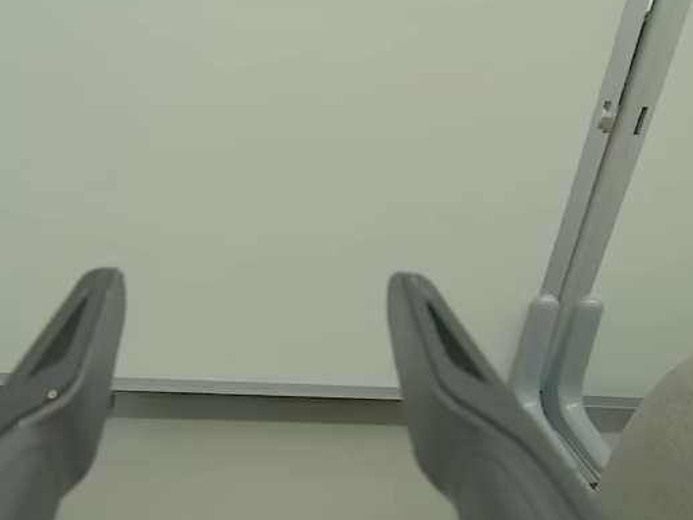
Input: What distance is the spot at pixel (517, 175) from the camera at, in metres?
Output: The image puts the spot at pixel (517, 175) at a depth of 0.856 m.
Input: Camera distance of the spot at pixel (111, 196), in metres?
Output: The camera depth at the spot at pixel (111, 196) is 0.740 m.
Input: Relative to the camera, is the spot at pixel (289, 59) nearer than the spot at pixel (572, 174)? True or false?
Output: True.
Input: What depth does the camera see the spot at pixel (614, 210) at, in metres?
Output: The image puts the spot at pixel (614, 210) at a depth of 0.906 m.
